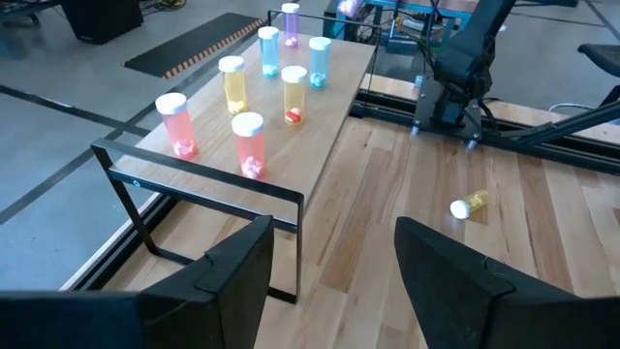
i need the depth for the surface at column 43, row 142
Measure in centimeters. 176
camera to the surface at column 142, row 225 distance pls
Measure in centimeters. 37
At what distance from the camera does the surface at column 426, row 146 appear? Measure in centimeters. 58
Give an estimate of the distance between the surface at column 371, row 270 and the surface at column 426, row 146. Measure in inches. 11
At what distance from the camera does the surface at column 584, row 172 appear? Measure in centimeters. 55
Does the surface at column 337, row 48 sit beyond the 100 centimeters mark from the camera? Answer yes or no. No.
